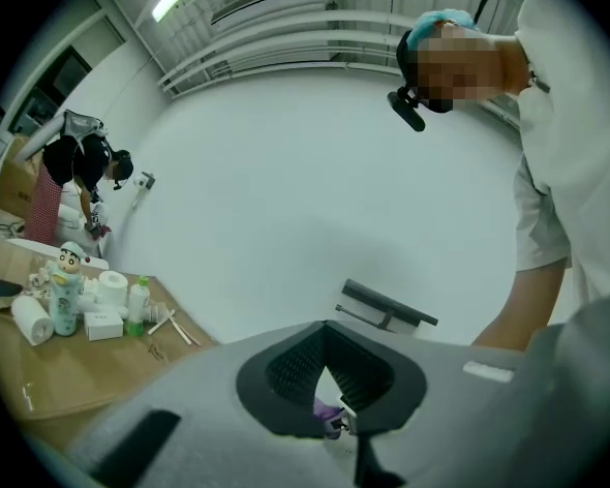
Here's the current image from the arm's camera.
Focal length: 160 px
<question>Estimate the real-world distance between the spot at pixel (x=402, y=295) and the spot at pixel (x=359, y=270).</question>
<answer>16.8 cm</answer>
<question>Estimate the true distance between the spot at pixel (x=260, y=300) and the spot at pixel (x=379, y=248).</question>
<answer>45.6 cm</answer>
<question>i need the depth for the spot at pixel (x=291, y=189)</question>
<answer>62.2 cm</answer>
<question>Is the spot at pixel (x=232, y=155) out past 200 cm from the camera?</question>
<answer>no</answer>
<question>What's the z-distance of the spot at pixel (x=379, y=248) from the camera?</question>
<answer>48.7 cm</answer>
